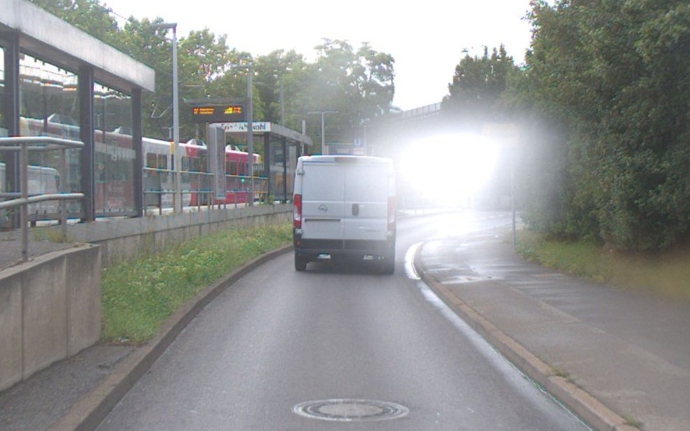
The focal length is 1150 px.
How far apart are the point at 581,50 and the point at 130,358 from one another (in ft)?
43.5

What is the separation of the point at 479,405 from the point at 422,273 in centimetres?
1395

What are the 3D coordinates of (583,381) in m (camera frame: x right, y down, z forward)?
(1.84, 1.22, 8.86)

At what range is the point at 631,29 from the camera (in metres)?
17.1

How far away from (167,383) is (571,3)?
13.3m

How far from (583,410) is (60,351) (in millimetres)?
4070

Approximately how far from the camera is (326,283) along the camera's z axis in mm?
19891

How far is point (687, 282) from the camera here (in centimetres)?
1601

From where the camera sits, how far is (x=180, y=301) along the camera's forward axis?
1396 centimetres

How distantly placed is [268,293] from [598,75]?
235 inches

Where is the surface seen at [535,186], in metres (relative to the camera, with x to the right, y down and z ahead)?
(4.57, -0.67, 27.34)

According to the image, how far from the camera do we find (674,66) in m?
15.5

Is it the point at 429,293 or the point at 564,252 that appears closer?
the point at 429,293

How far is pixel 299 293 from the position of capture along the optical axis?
1784 centimetres

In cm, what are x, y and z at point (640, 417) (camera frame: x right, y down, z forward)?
(187, 122, 725)

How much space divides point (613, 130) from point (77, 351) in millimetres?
12113

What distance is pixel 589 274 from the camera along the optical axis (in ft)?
61.2

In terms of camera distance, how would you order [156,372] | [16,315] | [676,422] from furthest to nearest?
[156,372] > [16,315] > [676,422]

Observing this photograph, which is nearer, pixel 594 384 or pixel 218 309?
pixel 594 384

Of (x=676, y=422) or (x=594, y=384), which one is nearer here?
(x=676, y=422)

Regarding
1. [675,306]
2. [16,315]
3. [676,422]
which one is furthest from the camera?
[675,306]

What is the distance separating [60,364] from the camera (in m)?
9.14

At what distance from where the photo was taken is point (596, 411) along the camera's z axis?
7.81 m
